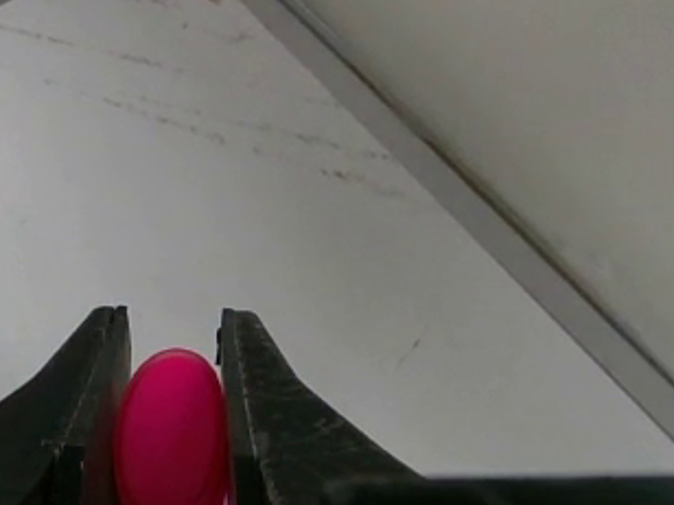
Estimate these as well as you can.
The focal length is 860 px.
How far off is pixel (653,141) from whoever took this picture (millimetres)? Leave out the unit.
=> 366
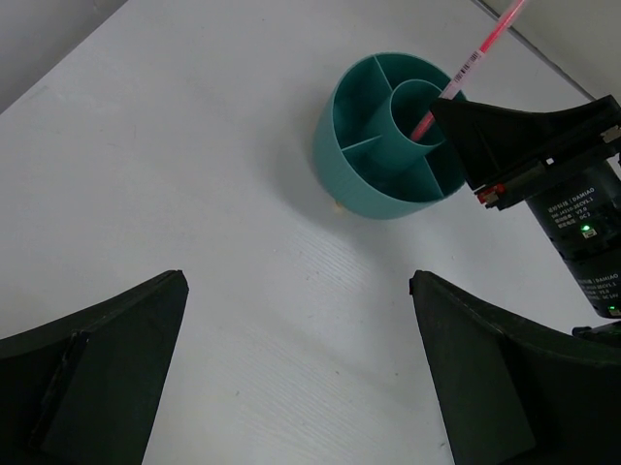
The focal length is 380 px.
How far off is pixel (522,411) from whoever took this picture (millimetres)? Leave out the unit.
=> 73
